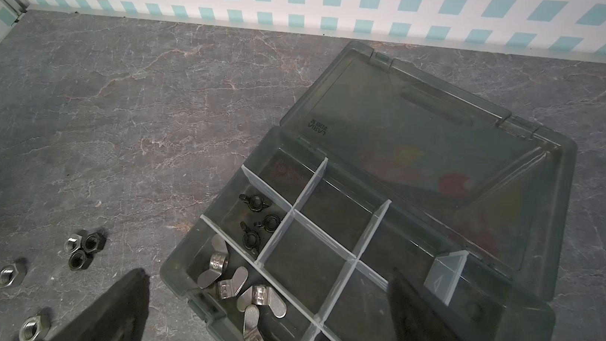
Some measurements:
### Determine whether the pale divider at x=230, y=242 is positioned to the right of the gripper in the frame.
No

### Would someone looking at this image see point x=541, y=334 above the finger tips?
No.

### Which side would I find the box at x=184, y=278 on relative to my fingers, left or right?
Left.

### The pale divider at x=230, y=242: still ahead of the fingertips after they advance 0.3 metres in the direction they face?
No

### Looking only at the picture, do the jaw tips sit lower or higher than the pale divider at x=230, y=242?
In the picture, the jaw tips appear lower than the pale divider at x=230, y=242.

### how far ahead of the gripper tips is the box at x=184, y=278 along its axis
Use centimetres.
That'd be 12.1 centimetres.

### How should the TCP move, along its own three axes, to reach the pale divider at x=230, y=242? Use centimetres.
Move the gripper 3.8 centimetres left, 10.0 centimetres down and 11.7 centimetres forward.

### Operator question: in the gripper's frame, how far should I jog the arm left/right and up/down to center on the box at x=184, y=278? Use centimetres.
The alignment correction needed for the box at x=184, y=278 in the gripper's frame is 9.4 centimetres left and 15.5 centimetres down.

